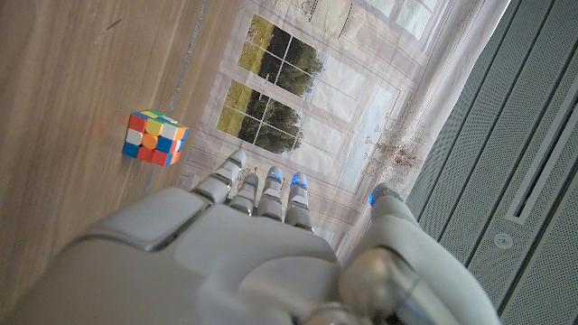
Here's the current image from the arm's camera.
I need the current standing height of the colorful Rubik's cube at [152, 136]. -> It stands 2.2 inches high.
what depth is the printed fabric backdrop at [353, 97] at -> It's about 27.9 inches away.
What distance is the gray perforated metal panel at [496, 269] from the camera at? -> I'd say 41.4 inches.
